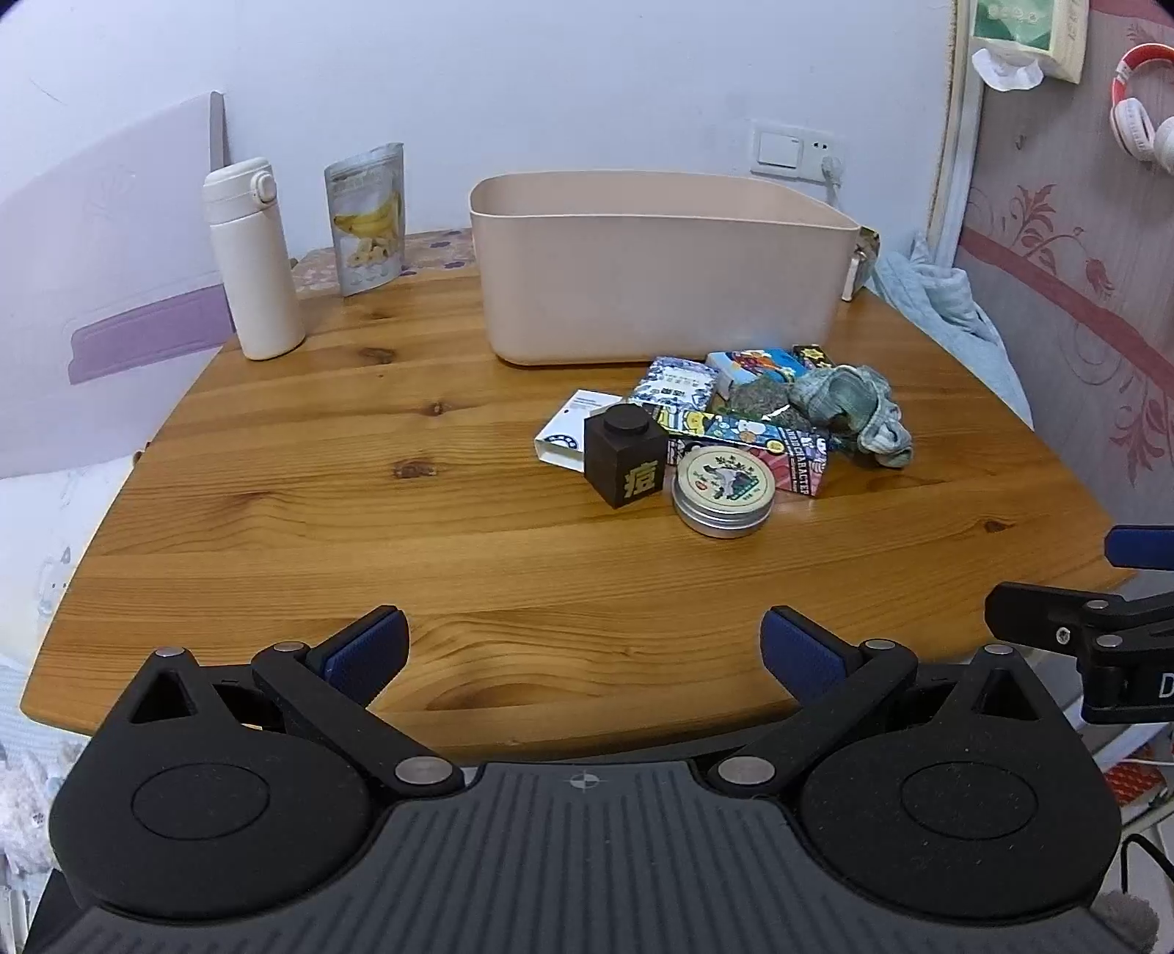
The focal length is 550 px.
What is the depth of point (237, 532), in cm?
27.1
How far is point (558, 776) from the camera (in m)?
0.060
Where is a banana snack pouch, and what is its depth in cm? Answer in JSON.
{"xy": [367, 217], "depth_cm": 50.6}
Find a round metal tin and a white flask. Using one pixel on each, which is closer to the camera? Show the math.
Round metal tin: at (723, 492), depth: about 26.8 cm
White flask: at (250, 265), depth: about 37.3 cm
Compare the depths: 26.8 < 37.3
Answer: round metal tin
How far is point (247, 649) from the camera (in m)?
0.213
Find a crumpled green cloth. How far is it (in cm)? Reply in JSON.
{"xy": [855, 412], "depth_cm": 29.8}
